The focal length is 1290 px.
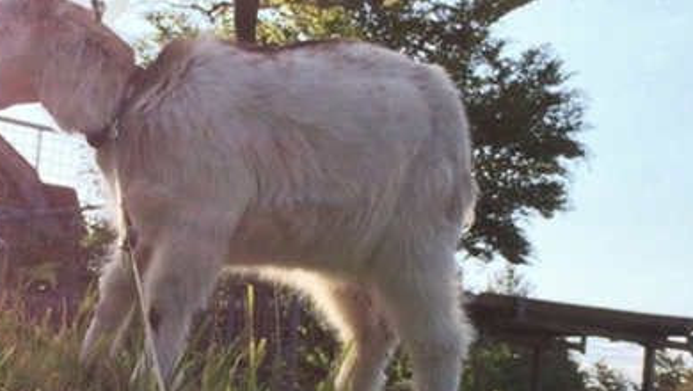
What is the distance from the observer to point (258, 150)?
3915 millimetres

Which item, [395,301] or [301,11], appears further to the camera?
[301,11]

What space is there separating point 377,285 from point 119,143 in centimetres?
101

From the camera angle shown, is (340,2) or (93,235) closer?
(93,235)

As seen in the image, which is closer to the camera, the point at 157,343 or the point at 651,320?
the point at 157,343

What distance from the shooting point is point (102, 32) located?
417 centimetres

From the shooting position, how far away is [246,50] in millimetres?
4242

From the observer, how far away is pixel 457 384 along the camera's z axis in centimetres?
436

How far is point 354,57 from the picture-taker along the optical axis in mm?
4393

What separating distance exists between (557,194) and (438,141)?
25873 millimetres

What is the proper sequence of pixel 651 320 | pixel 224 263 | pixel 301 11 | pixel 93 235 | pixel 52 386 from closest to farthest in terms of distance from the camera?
pixel 52 386 < pixel 224 263 < pixel 93 235 < pixel 651 320 < pixel 301 11

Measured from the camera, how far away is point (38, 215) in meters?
9.35

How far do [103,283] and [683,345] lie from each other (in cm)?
1886

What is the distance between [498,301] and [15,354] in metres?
15.7

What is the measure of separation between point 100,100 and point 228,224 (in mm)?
615

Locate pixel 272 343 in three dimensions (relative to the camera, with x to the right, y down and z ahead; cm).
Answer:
(-48, 96, 835)

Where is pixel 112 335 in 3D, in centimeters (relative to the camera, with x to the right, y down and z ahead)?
(-71, 43, 391)

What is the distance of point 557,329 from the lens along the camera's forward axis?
21052 millimetres

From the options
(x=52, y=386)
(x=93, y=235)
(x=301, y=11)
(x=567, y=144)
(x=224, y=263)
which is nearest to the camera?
(x=52, y=386)

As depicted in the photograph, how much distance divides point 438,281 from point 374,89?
66 cm

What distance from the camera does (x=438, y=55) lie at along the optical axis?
92.7 feet

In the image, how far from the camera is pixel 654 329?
21602 millimetres

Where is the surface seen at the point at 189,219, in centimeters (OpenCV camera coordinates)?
(-46, 7, 374)
